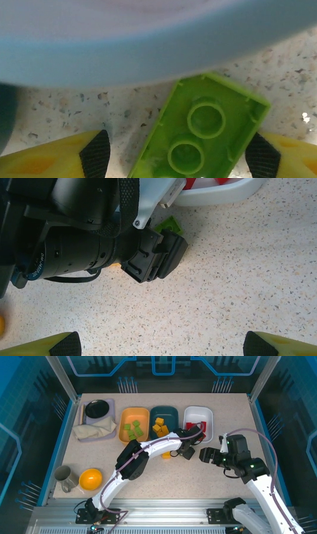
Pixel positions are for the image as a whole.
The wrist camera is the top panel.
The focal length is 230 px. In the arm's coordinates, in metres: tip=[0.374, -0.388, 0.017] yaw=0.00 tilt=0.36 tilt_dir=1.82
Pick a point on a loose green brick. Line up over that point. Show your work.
Loose green brick: at (194, 147)
Where the gripper would land: (179, 142)
Error right in the image: about 0.006 m
Error up in the image: about 0.002 m
Image right, in the arm's axes = (cos(yaw), sin(yaw)) = (cos(0.00), sin(0.00)) = (1.000, 0.000)
Image up, in the arm's axes = (-sin(yaw), cos(yaw)) = (0.000, 1.000)
Move = error right * image right + error up * image up = 0.006 * (1.000, 0.000) + 0.002 * (0.000, 1.000) = (0.006, 0.002) m
New position = tip + move = (0.374, -0.388) + (0.006, 0.002) = (0.380, -0.386) m
Length of the move = sqrt(0.006^2 + 0.002^2) = 0.006 m
Lined up already (within 0.02 m)? 0.006 < 0.02, so yes
